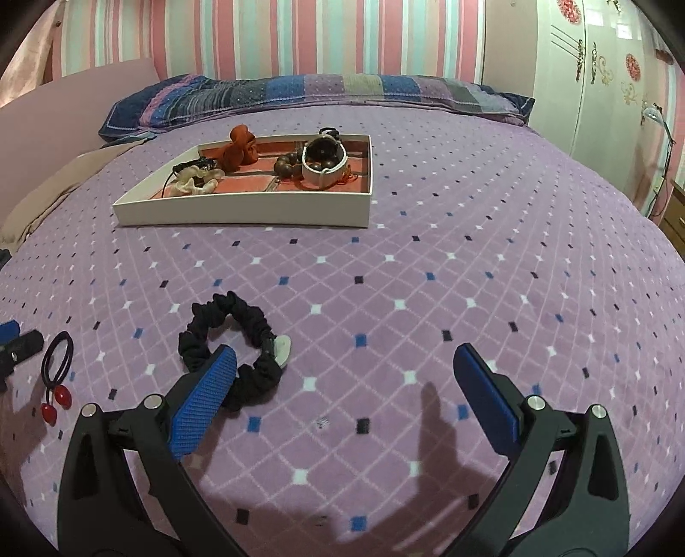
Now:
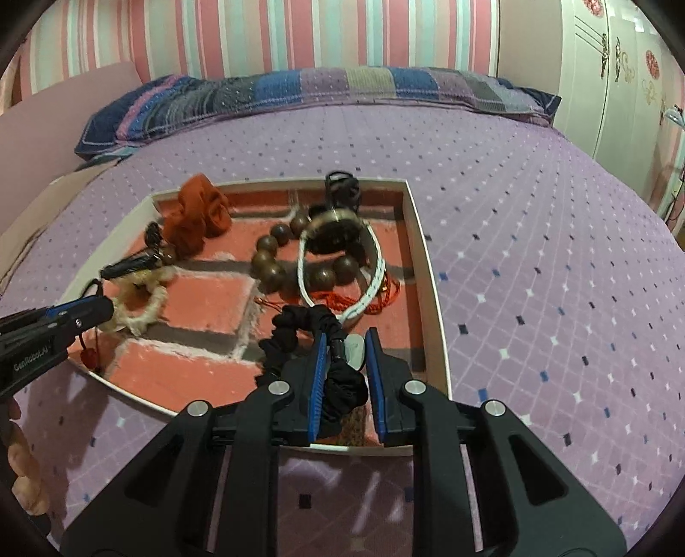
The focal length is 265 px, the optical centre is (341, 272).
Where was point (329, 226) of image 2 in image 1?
[318, 140]
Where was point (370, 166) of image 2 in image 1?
hidden
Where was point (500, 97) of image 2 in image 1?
[477, 100]
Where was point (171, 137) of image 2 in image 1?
[191, 126]
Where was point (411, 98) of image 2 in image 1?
[396, 100]
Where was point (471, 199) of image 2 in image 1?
[418, 152]
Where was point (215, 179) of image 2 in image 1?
hidden
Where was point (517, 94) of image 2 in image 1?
[495, 97]
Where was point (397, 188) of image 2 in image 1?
[363, 139]
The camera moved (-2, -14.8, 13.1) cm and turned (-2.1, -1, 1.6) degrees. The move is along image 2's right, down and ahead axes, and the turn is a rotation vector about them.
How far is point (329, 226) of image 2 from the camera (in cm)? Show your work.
Same point in image 1: (318, 140)
Lens distortion: too large to triangulate
Depth ≈ 17.4 cm
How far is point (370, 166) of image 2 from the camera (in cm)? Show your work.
Same point in image 1: hidden, so can't triangulate
Depth ≈ 35.8 cm
